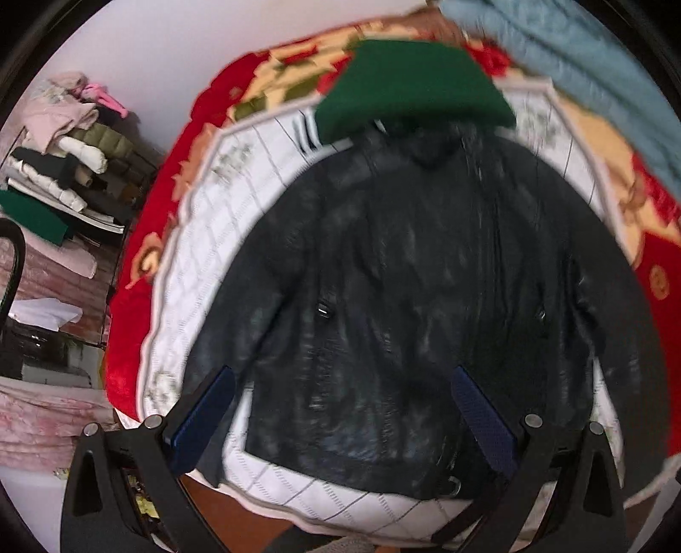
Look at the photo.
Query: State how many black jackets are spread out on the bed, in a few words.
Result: One jacket
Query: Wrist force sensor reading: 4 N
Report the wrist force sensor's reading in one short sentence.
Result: The wrist force sensor reads 4 N.
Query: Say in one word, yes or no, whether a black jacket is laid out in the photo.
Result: Yes
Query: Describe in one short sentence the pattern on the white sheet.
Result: The white sheet has a quilted diamond pattern.
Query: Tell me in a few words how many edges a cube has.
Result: Twelve edges
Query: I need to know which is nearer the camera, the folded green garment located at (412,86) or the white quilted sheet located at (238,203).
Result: the folded green garment
